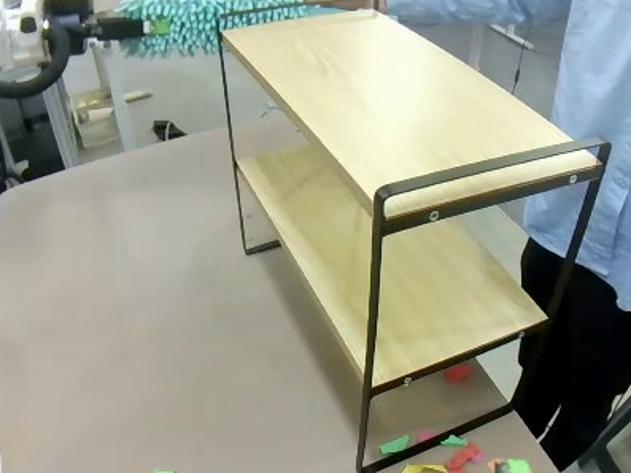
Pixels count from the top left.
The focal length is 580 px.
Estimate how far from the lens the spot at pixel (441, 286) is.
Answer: Roughly 54 cm
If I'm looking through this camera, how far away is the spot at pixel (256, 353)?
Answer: Roughly 71 cm
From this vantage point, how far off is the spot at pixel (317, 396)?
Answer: Roughly 65 cm
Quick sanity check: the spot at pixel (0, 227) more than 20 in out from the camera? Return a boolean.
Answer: True
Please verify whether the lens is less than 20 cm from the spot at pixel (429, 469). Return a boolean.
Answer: False
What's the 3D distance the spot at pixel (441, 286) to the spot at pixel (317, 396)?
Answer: Roughly 21 cm
